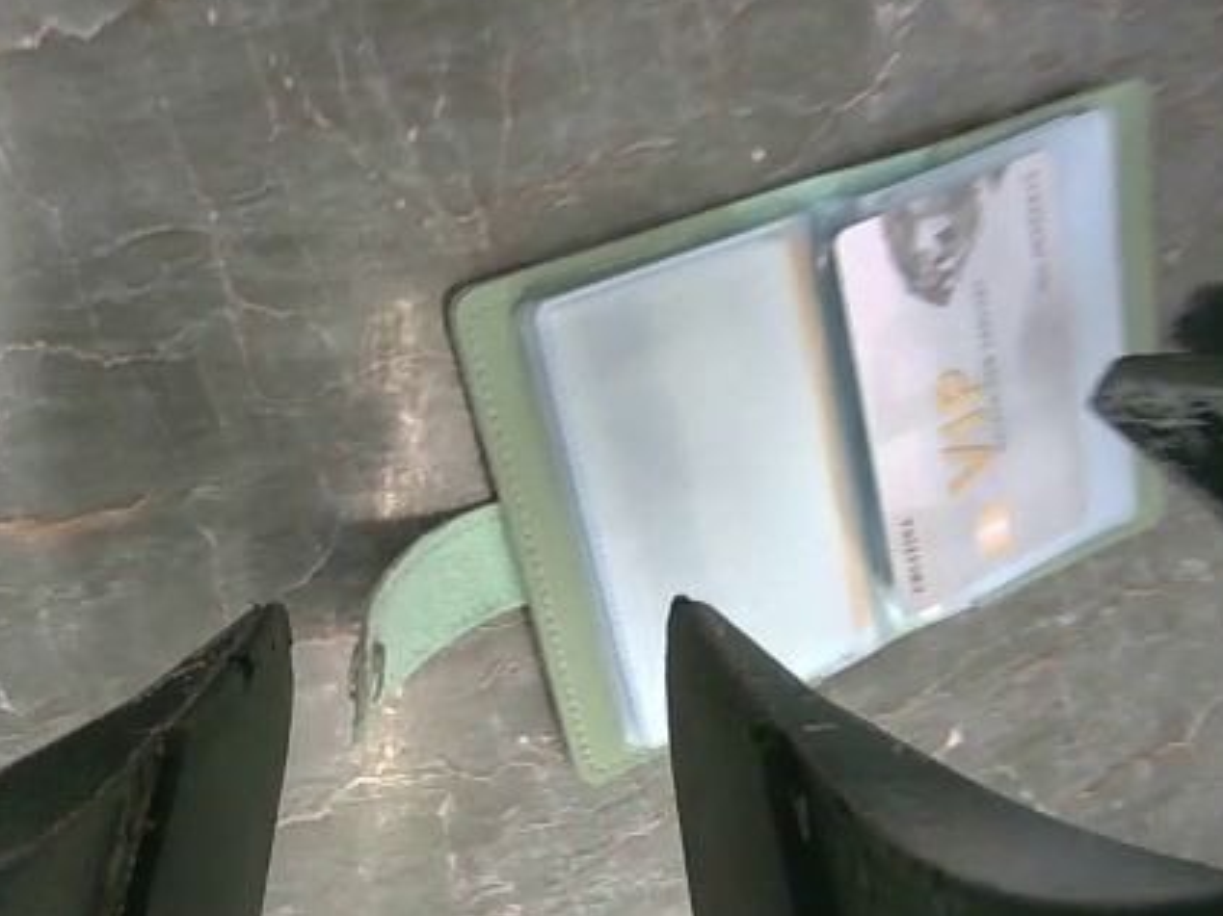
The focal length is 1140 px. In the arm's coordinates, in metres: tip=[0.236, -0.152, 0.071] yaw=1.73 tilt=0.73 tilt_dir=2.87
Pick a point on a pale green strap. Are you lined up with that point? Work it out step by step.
Pale green strap: pixel (452, 582)
Going straight down, the gripper lands at: (360, 532)
Error right in the picture: about 0.017 m
Error up in the picture: about -0.011 m
Picture right, in the arm's axes = (cos(yaw), sin(yaw)) = (cos(1.73), sin(1.73)) = (-0.159, 0.987)
Picture up, in the arm's axes = (-sin(yaw), cos(yaw)) = (-0.987, -0.159)
Move = error right * picture right + error up * picture up = 0.017 * (-0.159, 0.987) + (-0.011) * (-0.987, -0.159) = (0.008, 0.019) m
New position = tip + move = (0.236, -0.152) + (0.008, 0.019) = (0.244, -0.133) m
Distance to move = sqrt(0.008^2 + 0.019^2) = 0.021 m
Lined up (within 0.02 m)? 0.021 >= 0.02, so no
